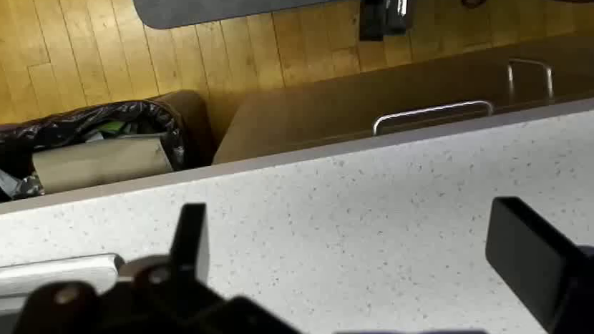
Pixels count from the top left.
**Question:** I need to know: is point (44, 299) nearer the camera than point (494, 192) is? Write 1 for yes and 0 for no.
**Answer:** 1

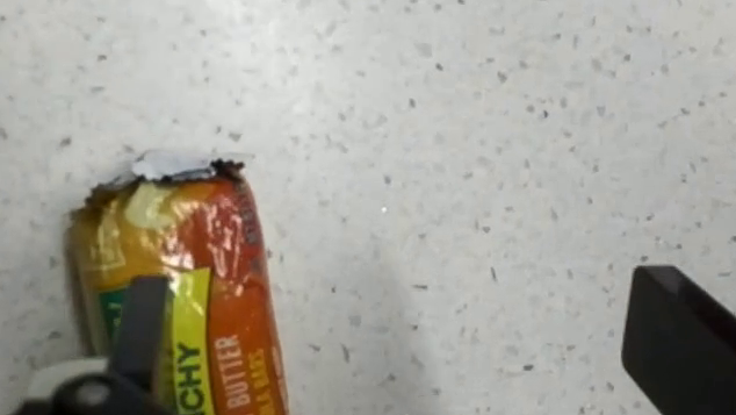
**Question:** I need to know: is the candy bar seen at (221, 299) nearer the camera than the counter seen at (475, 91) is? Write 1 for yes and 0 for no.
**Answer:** 1

